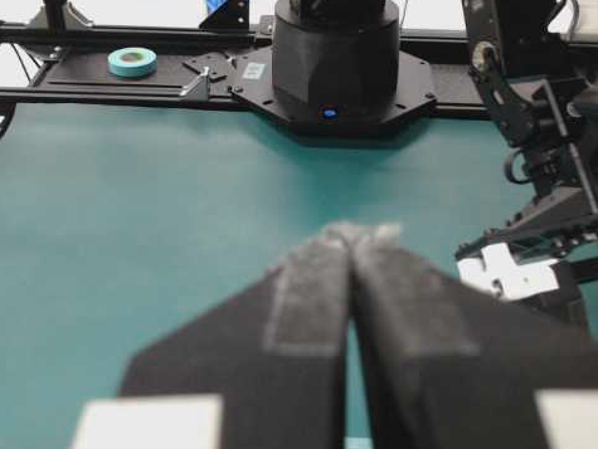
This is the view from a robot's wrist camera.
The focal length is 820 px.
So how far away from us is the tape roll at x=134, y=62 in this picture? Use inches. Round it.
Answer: 33 inches
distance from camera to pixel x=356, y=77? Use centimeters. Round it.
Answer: 74 centimeters
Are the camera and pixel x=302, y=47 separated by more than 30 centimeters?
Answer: yes
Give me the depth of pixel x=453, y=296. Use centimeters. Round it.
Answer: 9 centimeters
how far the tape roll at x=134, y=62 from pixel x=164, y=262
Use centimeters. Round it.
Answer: 32 centimeters
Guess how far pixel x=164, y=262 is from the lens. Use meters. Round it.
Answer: 0.59 meters
